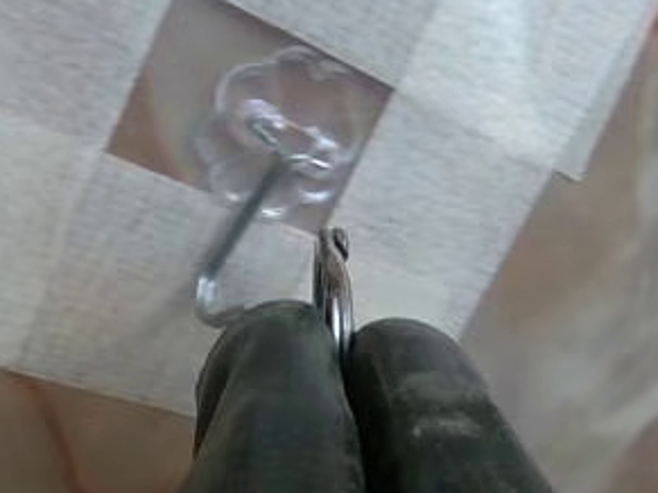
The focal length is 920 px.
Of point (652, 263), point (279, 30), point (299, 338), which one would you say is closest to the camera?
point (299, 338)

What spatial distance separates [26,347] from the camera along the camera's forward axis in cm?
11.7

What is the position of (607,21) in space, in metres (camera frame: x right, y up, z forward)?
(0.040, 0.033, 0.139)

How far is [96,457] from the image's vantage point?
12.9 centimetres

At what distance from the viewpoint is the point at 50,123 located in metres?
0.107

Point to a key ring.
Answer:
[331,279]

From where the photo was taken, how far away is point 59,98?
0.349ft

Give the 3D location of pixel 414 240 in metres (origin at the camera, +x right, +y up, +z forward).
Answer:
(0.012, 0.001, 0.139)

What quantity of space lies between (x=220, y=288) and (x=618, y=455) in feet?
0.329

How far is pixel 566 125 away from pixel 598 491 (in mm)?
82

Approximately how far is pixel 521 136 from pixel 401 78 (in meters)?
0.024

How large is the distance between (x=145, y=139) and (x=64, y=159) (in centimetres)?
1.0

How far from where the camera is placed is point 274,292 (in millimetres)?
131

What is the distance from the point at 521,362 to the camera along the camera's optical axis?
0.162 meters

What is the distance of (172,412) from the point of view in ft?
0.434

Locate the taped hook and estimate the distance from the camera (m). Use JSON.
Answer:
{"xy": [245, 215], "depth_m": 0.124}

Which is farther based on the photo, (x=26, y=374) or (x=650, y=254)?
(x=650, y=254)

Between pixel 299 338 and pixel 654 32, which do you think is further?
pixel 654 32

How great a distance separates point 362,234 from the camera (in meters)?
0.134
